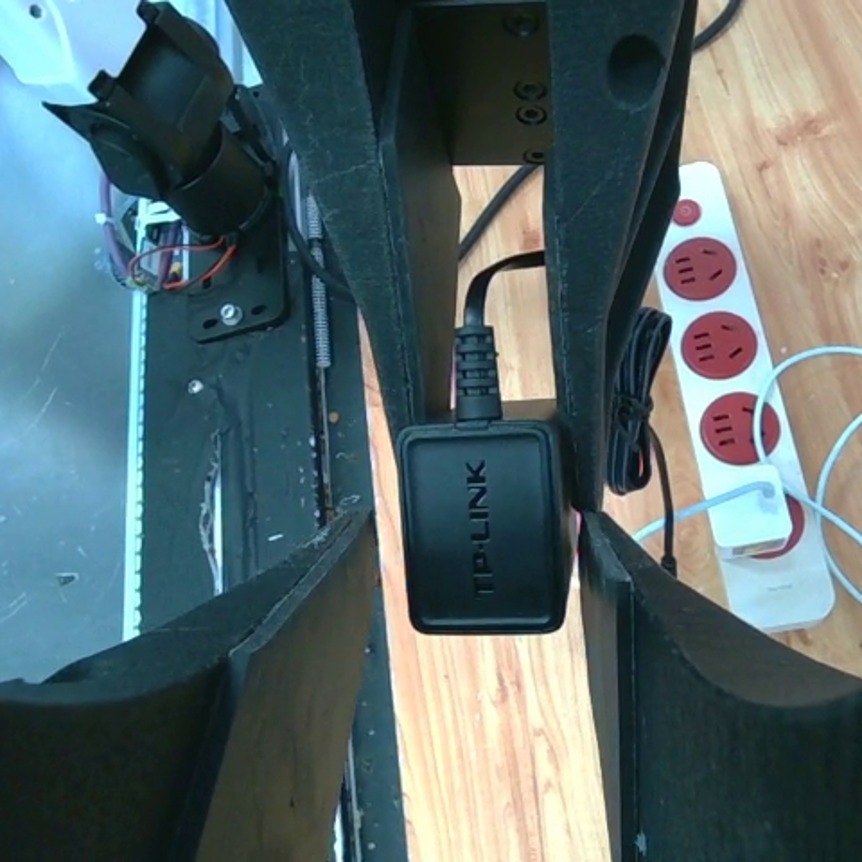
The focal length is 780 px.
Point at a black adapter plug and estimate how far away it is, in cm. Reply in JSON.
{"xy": [483, 467], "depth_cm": 12.4}
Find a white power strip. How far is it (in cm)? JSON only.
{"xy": [769, 543], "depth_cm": 33.0}
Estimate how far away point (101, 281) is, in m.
0.549
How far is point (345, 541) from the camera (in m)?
0.122
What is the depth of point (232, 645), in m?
0.082
